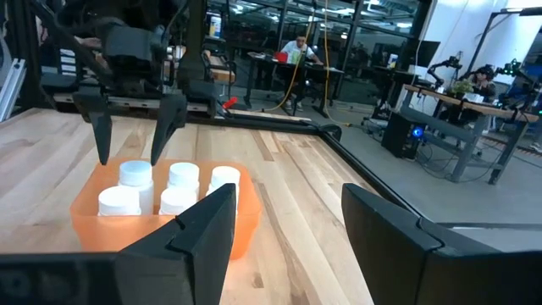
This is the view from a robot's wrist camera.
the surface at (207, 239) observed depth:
7 centimeters.
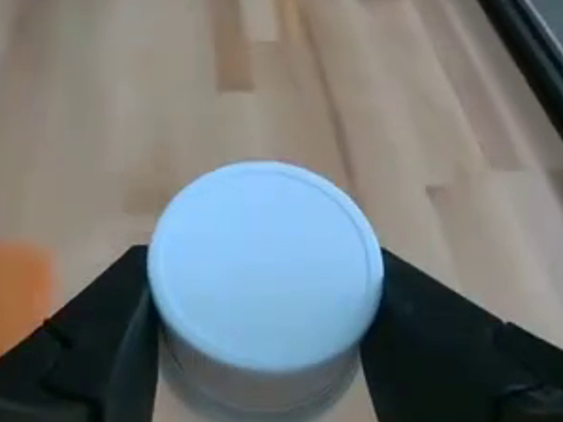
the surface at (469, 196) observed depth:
36 centimeters.
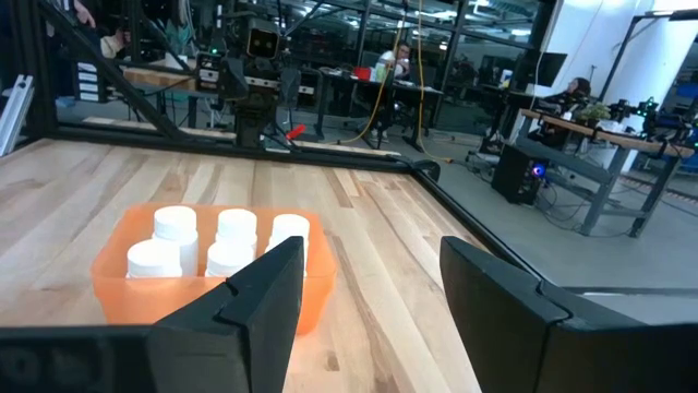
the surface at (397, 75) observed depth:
378 centimeters.
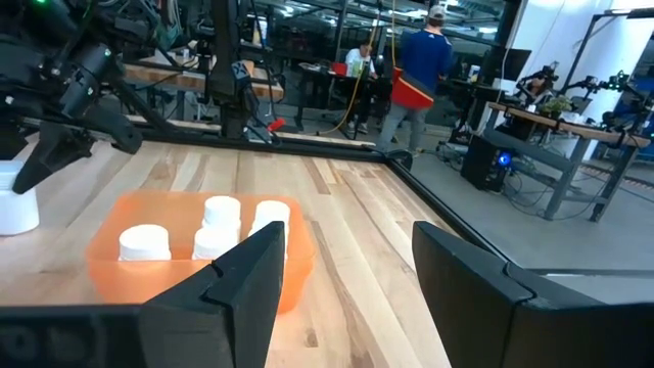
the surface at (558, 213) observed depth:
316 centimeters.
